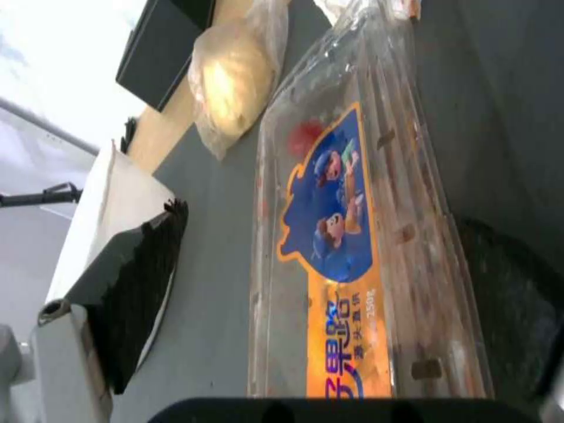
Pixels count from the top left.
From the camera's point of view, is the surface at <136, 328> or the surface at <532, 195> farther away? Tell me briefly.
Looks like the surface at <532, 195>.
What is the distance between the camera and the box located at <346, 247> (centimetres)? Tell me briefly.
12 cm from the camera.
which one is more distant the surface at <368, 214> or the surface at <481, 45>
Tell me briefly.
The surface at <481, 45> is the more distant one.
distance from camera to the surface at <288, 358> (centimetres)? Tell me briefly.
I'd estimate 12 cm.
